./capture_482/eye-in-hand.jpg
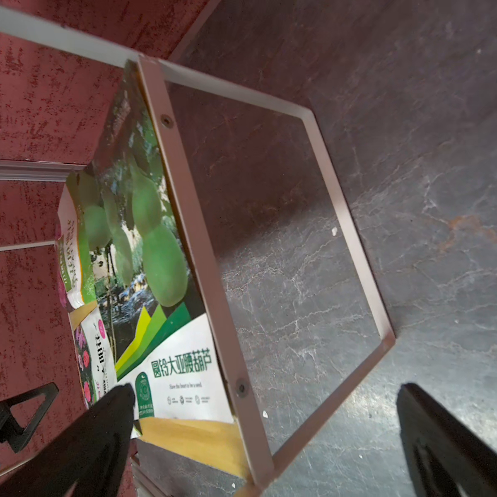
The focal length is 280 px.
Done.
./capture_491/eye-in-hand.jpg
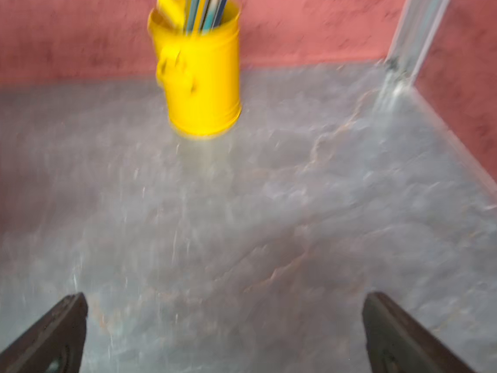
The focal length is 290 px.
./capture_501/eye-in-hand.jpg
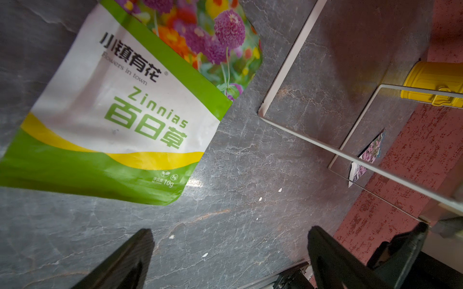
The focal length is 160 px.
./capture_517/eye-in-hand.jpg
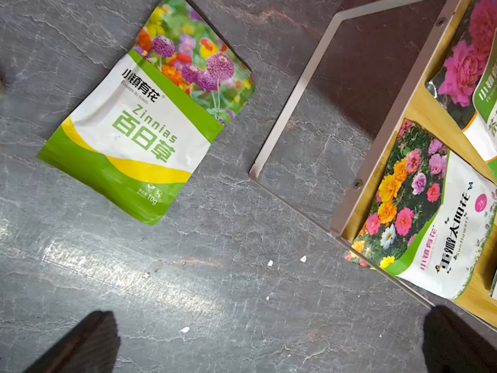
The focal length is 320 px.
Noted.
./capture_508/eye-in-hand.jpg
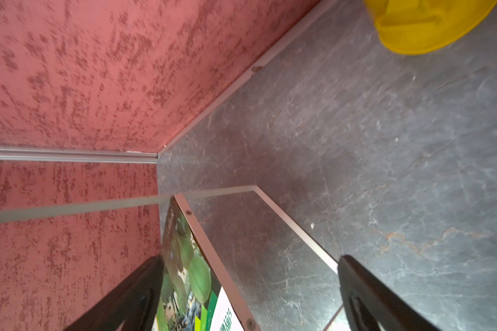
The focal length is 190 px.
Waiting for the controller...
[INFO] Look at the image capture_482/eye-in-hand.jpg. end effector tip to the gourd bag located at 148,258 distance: 10 cm
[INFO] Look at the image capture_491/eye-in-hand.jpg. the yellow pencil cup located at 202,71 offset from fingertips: 2 cm left, 2 cm up and 22 cm forward
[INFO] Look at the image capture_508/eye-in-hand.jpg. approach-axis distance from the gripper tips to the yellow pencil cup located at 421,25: 12 cm
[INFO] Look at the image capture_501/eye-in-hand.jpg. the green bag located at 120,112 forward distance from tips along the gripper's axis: 5 cm
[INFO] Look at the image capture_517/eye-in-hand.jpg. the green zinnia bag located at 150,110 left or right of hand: left
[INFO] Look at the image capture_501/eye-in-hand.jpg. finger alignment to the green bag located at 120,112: 7 cm left and 6 cm up
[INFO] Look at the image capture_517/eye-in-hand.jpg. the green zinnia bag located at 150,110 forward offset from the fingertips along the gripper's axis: 21 cm
